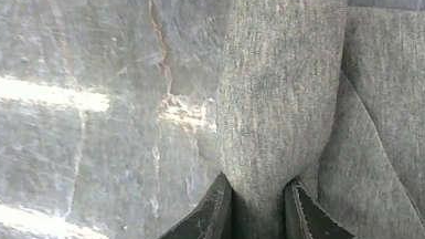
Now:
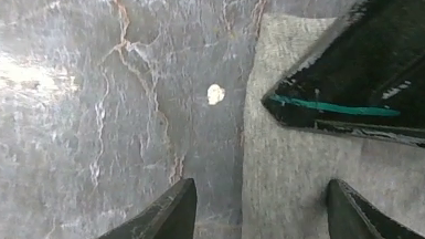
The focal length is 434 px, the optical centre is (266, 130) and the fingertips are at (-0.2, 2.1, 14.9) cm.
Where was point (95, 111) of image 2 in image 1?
[152, 154]
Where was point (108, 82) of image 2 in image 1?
[161, 129]
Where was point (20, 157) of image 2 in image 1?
[107, 189]
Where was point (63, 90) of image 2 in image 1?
[131, 137]
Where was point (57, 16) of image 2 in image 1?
[126, 78]
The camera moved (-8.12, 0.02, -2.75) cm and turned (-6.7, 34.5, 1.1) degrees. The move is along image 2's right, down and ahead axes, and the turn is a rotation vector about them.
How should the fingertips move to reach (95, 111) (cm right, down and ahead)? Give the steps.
Same point in image 1: (152, 154)
Lens distortion: small
With the camera's turn undone = (152, 154) rotated by (6.7, -34.5, -1.1) degrees = (-237, 107)
Parallax in x = -237 - 95 = -332 px
Pixels from centre = -237 - 266 = -503 px
Depth = (focal length * move right - pixels from centre * move ahead) / parallax = (434 * (-8.12) - (-503) * (-2.75)) / (-332) = (-3524.08 - 1383.25) / (-332) = -4907.33 / (-332) = 14.8 cm
Right of the camera = (x - centre x) * depth / focal length = (95 - 266) * 14.8 / 434 = -5.8 cm
Down from the camera = (y - centre y) * depth / focal length = (111 - 130) * 14.8 / 434 = -0.6 cm
From the fingertips = (right, down, depth) - fingertips = (-5.8, -0.6, 14.8) - (-0.2, 2.1, 14.9) = (-5.6, -2.7, -0.1) cm
Would the fingertips close on that exact spot? no
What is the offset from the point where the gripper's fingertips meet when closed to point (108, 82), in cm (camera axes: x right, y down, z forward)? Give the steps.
Same point in image 1: (161, 129)
Lens distortion: small
With the camera's turn undone = (161, 129) rotated by (6.7, -34.5, -1.1) degrees = (-222, 70)
Parallax in x = -222 - 108 = -330 px
Pixels from centre = -222 - 266 = -488 px
Depth = (focal length * move right - pixels from centre * move ahead) / parallax = (434 * (-8.12) - (-488) * (-2.75)) / (-330) = (-3524.08 - 1342) / (-330) = -4866.08 / (-330) = 14.7 cm
Right of the camera = (x - centre x) * depth / focal length = (108 - 266) * 14.7 / 434 = -5.4 cm
Down from the camera = (y - centre y) * depth / focal length = (82 - 130) * 14.7 / 434 = -1.6 cm
From the fingertips = (right, down, depth) - fingertips = (-5.4, -1.6, 14.7) - (-0.2, 2.1, 14.9) = (-5.2, -3.7, -0.2) cm
Would the fingertips close on that exact spot? no
